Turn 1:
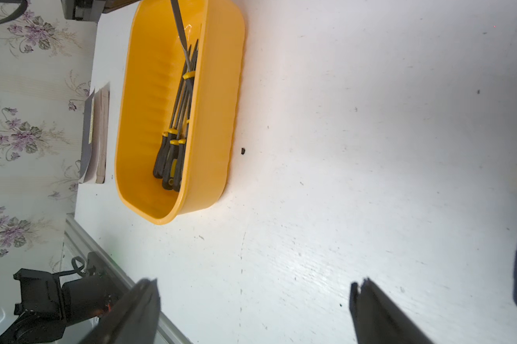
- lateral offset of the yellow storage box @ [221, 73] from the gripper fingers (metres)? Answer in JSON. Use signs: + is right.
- {"right_m": -0.028}
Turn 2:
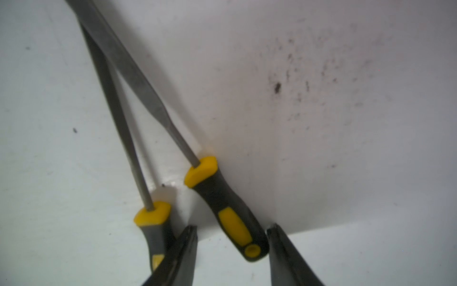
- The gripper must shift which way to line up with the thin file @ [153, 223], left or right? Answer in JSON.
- {"answer": "left"}
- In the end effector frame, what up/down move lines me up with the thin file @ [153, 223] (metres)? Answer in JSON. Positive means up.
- {"up_m": 0.019}
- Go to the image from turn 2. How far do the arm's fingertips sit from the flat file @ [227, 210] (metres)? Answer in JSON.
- {"answer_m": 0.024}
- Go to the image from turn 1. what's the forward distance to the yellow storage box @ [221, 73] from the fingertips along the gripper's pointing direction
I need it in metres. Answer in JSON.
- {"answer_m": 0.195}
